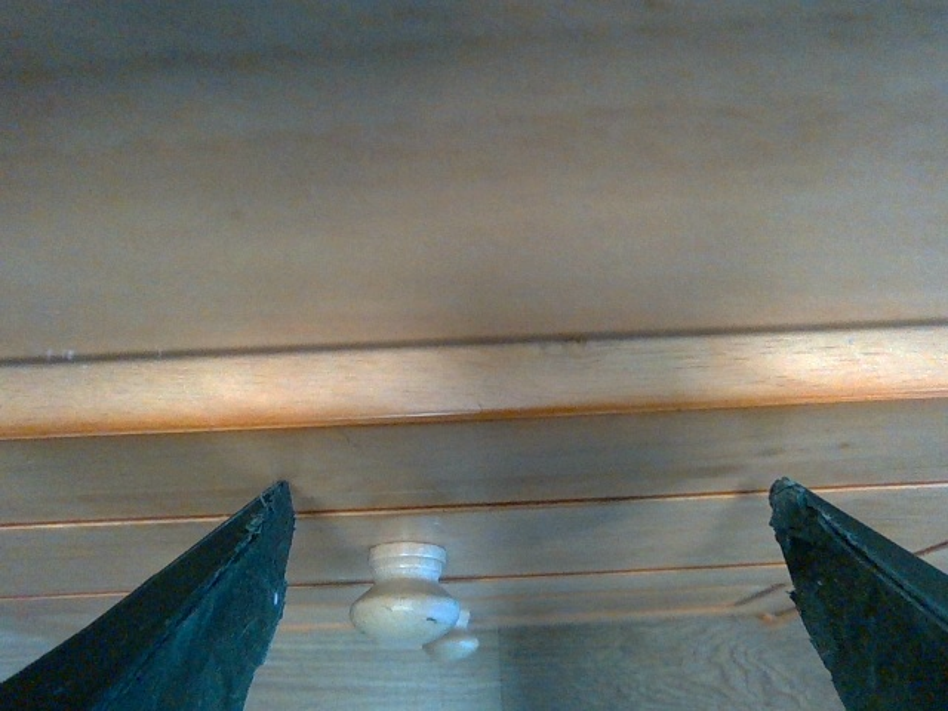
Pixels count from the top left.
The knob is positioned to the gripper's left.
